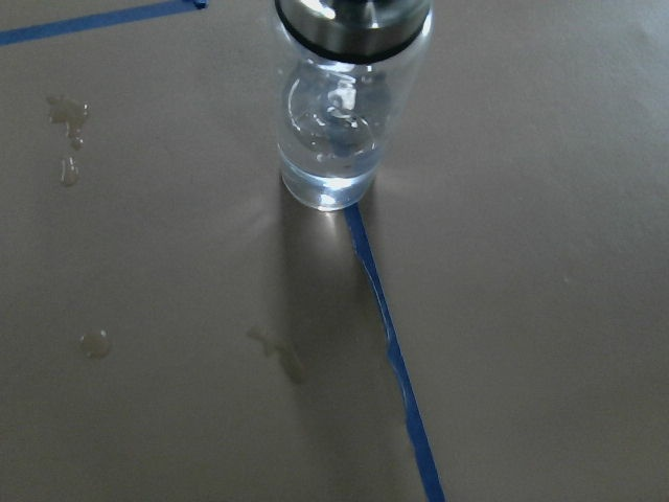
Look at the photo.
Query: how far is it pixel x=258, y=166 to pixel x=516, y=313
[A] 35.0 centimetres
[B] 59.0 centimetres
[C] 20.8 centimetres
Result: C
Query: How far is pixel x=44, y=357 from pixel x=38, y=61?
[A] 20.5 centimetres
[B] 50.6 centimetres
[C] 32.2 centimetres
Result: A
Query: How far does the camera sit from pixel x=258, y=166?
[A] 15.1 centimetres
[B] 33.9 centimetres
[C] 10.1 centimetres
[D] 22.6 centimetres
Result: B
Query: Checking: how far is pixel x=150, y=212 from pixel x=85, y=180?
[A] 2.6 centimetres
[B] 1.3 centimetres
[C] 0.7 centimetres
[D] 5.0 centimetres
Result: D
